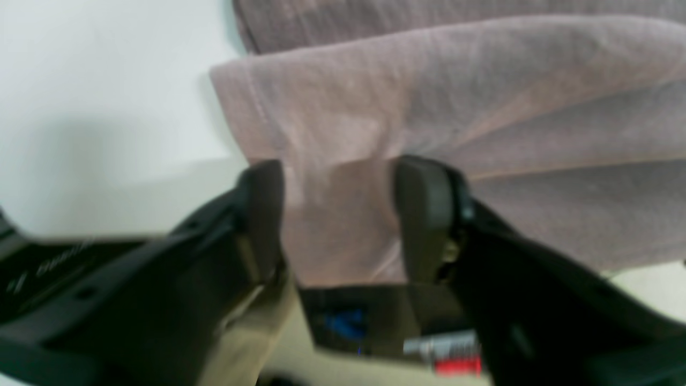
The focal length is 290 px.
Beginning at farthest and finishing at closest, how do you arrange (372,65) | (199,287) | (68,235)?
(68,235) > (372,65) > (199,287)

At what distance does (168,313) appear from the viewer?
0.222ft

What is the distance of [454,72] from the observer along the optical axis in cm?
10.6

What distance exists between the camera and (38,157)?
0.18 m

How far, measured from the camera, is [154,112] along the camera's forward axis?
0.14m

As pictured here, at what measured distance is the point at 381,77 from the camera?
0.11m

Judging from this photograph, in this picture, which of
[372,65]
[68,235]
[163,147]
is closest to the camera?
[372,65]

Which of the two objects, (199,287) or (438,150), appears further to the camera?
(438,150)

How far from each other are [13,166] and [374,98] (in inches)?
9.86

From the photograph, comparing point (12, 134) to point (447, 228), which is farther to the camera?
point (12, 134)

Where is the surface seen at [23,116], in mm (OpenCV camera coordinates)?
(-194, -48, 169)

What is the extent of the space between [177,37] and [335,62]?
6.9cm

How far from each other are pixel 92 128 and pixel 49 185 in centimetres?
7.5

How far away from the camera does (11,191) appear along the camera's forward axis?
20.4 cm

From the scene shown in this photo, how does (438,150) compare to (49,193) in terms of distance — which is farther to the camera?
(49,193)

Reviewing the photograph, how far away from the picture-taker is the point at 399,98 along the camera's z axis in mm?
112

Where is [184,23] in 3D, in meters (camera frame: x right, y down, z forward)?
(-0.066, -0.070, 0.116)

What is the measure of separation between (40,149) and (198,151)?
123 millimetres

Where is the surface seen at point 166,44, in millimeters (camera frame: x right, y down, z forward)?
(-77, -64, 123)

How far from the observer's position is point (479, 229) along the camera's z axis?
2.93 inches

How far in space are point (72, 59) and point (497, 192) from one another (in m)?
0.21

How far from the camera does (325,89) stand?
0.11 metres

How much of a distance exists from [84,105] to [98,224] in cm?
8.7
